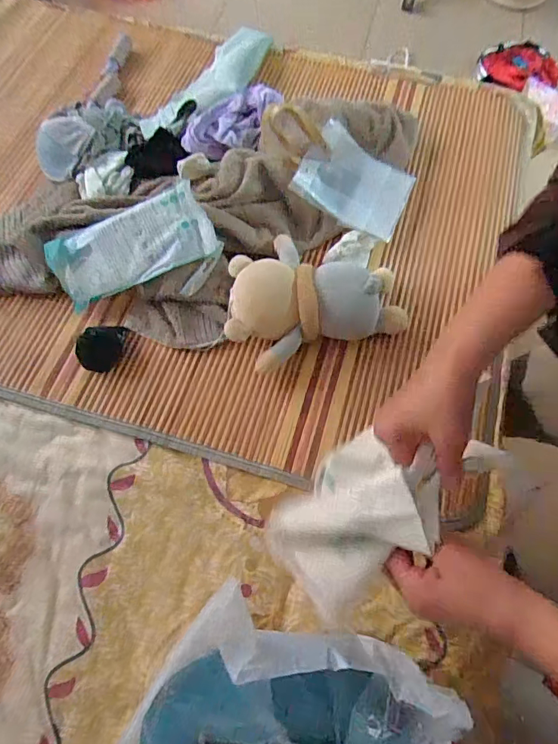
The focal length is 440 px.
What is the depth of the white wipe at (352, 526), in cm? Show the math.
Edges: (282, 562), (432, 454)
Actual size: about 17.2 cm
Apparent size = sqrt((432 - 282)^2 + (562 - 454)^2) = 185 px
Depth = focal length * actual size / apparent size = 440 * 17.2 / 185 = 40.9 cm
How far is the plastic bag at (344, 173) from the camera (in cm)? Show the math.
Edges: (307, 151), (400, 218)
Actual size: about 20.3 cm
Apparent size = sqrt((400 - 307)^2 + (218 - 151)^2) = 115 px
Depth = focal length * actual size / apparent size = 440 * 20.3 / 115 = 77.7 cm
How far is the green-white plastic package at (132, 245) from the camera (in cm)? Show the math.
Edges: (59, 282), (206, 215)
Actual size: about 25.5 cm
Apparent size = sqrt((206 - 59)^2 + (282 - 215)^2) = 162 px
Depth = focal length * actual size / apparent size = 440 * 25.5 / 162 = 69.3 cm
